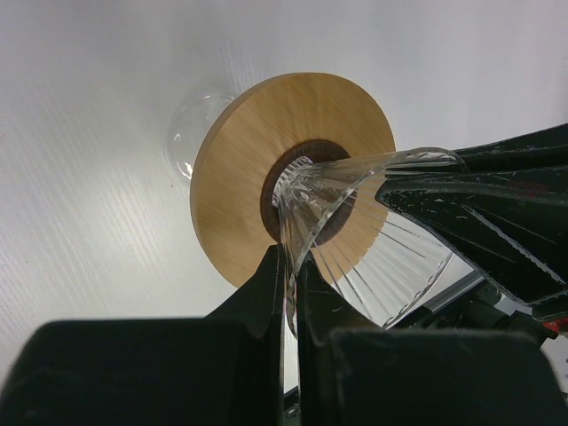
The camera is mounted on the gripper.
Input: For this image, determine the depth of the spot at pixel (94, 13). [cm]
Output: Its depth is about 21.9 cm.
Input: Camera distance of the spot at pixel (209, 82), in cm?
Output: 26.8 cm from the camera.
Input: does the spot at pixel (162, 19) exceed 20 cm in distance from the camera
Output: yes
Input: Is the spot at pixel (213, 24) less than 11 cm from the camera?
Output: no
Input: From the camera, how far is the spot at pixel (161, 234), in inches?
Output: The depth is 11.5 in.
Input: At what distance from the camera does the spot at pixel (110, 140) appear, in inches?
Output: It's about 9.8 in away.
